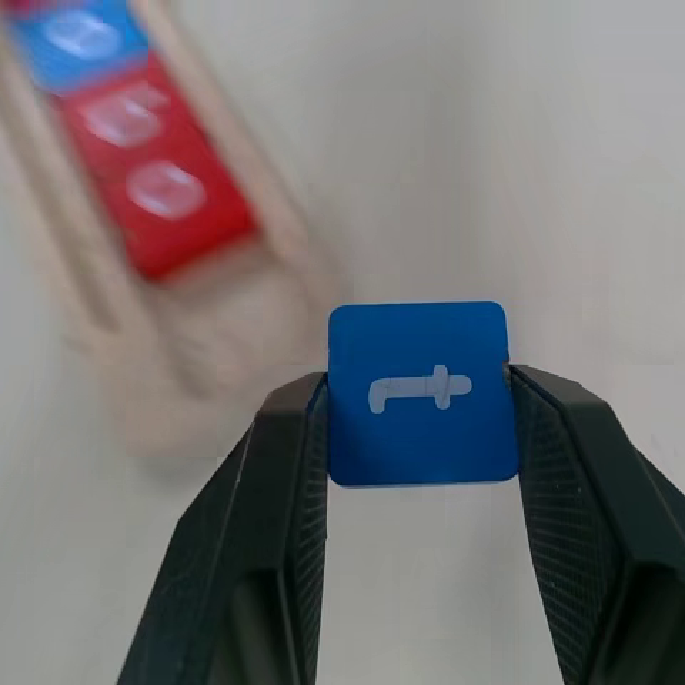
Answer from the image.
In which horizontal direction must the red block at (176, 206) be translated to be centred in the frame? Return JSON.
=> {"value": "right"}
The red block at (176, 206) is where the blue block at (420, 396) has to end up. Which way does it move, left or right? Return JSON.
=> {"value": "left"}
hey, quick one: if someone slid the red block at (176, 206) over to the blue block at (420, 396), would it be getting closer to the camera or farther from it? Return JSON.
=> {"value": "closer"}
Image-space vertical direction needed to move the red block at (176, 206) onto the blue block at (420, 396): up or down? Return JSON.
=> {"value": "down"}
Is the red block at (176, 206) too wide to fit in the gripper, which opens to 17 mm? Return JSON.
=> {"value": true}
